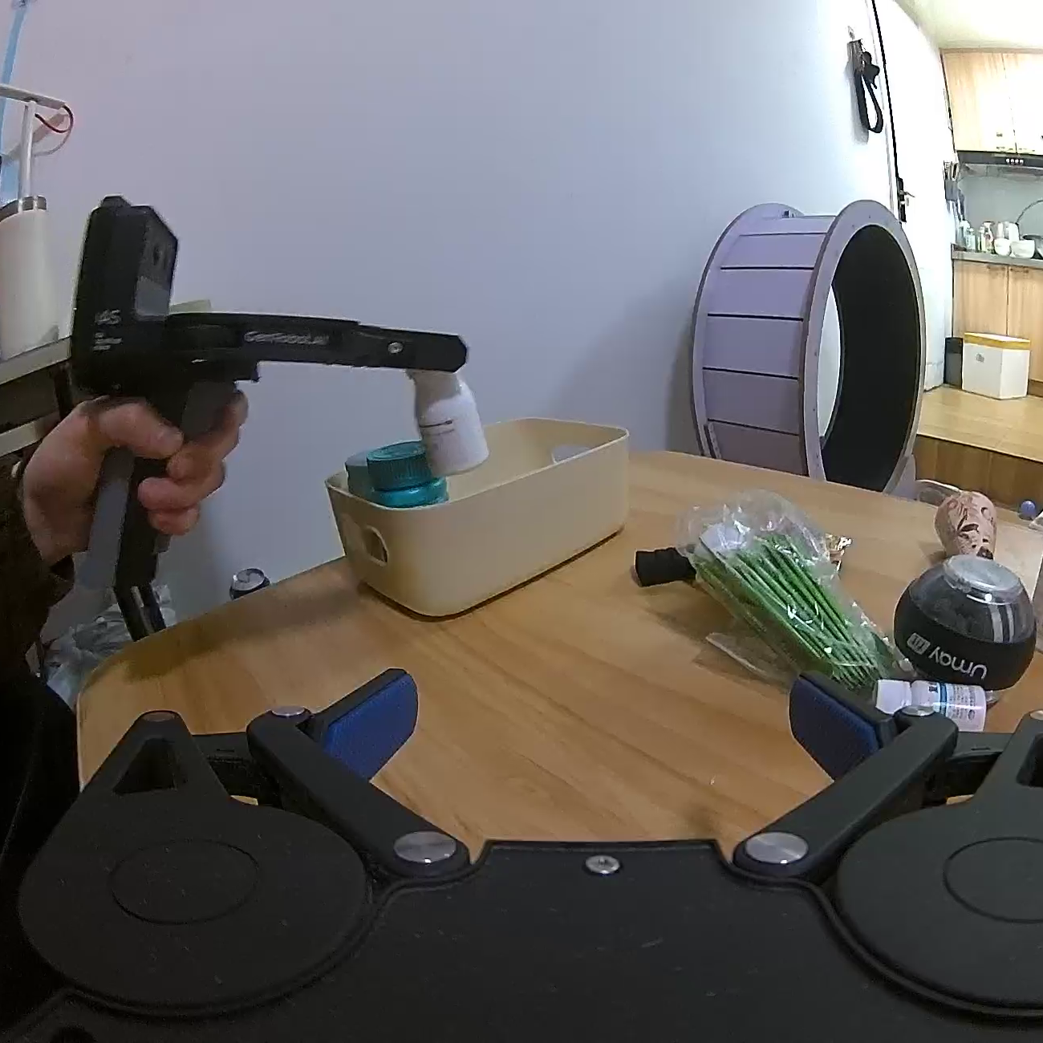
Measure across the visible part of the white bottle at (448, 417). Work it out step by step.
Real size ≈ 3.2 cm
Endpoints: (417, 426), (476, 409)
Size in pixels = √((476 - 417)² + (426 - 409)²) = 61 px
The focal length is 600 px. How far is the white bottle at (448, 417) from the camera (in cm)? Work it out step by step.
Depth = focal length × real size / size in pixels = 600 × 3.2 / 61 = 31.5 cm
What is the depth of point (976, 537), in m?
0.320
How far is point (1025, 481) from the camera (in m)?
1.680
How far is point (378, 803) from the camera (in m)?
0.069
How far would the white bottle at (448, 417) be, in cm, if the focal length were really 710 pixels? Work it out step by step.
Depth = focal length × real size / size in pixels = 710 × 3.2 / 61 = 37.2 cm
